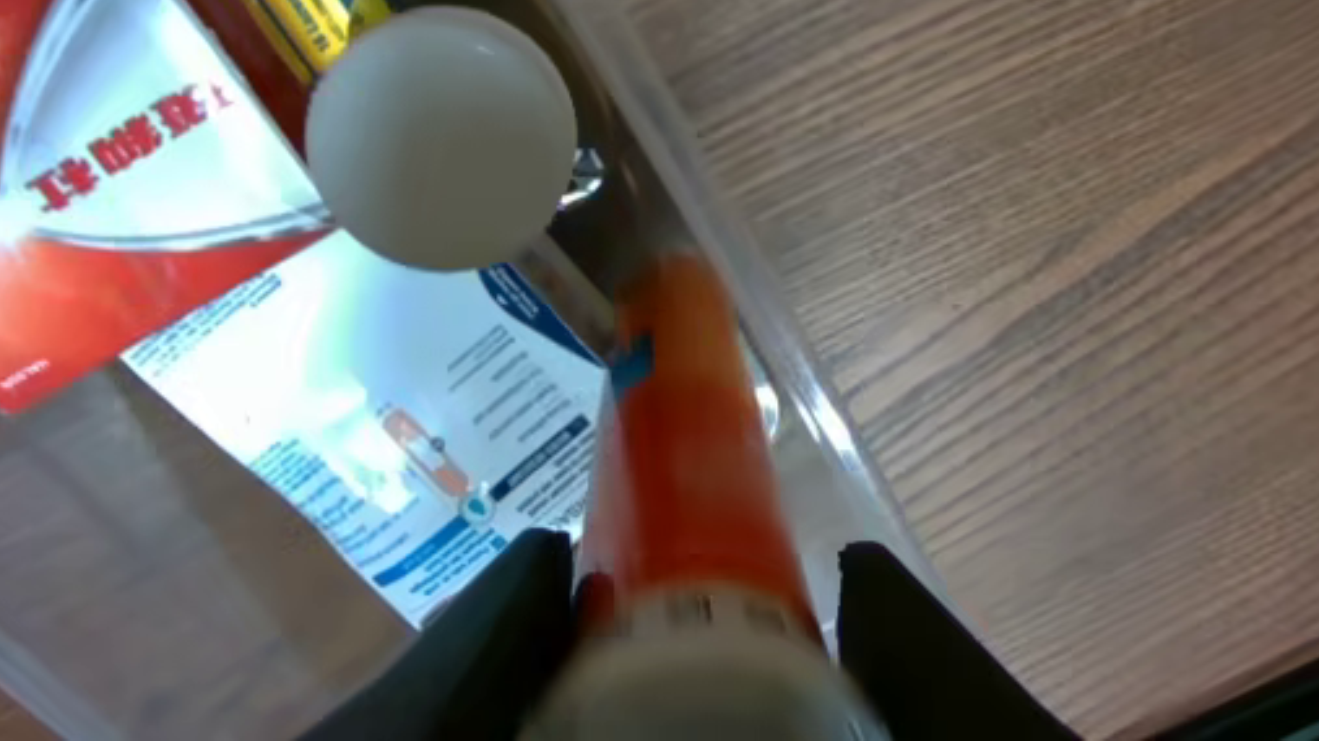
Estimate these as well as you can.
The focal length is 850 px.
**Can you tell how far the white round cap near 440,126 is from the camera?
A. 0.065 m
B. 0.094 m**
B

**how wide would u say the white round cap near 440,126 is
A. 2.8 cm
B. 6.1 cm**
A

